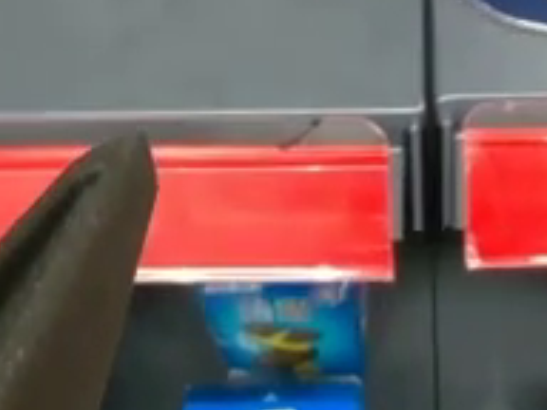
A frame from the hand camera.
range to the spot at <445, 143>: 10 in
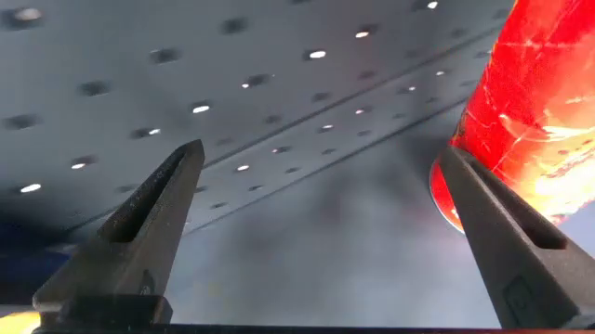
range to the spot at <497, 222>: 3 in
